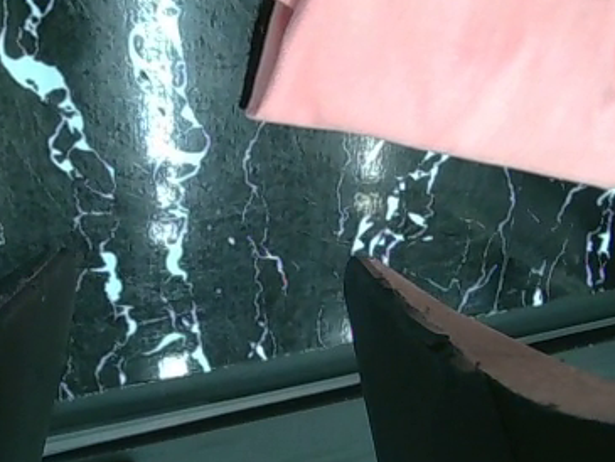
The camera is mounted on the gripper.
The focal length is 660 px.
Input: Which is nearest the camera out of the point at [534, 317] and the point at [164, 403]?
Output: the point at [164, 403]
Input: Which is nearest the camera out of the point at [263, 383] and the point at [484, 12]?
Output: the point at [484, 12]
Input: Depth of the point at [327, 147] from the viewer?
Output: 33.9 cm
